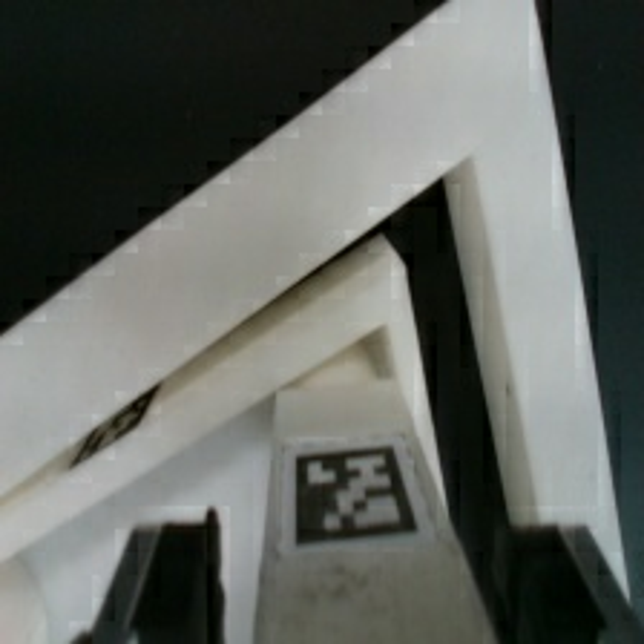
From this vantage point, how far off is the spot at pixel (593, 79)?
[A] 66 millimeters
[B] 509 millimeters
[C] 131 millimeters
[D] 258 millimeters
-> [C]
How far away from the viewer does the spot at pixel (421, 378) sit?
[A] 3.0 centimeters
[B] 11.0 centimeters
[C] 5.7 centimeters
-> [B]
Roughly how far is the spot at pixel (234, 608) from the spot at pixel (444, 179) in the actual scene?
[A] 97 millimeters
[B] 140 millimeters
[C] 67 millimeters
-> [A]
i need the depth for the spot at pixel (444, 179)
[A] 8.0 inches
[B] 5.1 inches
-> [B]
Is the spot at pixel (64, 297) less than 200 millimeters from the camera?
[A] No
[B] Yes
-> [B]
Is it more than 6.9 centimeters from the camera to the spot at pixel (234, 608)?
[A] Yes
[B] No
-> [A]
